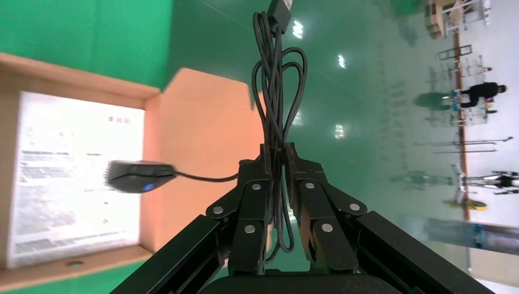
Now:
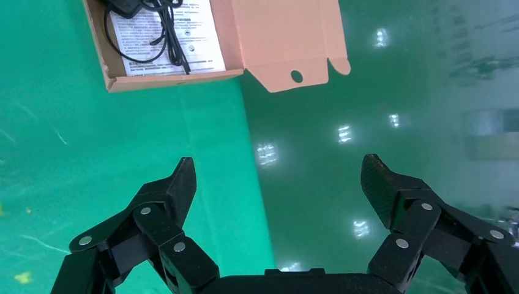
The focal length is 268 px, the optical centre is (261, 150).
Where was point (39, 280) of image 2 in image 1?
out of view
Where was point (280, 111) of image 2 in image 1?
hidden
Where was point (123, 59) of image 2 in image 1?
[10, 239]
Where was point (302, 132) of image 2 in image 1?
out of view
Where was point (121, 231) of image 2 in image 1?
on the gripper
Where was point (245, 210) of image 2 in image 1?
out of view
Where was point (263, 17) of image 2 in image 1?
[187, 200]
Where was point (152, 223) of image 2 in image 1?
on the gripper
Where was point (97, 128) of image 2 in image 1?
out of view
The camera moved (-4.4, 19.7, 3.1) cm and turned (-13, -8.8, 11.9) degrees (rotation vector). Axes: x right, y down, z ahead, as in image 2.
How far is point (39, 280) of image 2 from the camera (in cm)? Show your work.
Same point in image 1: out of view, so can't triangulate
Estimated depth ≈ 28.7 cm
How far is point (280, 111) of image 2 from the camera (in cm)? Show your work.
Same point in image 1: hidden, so can't triangulate
Estimated depth ≈ 47.6 cm
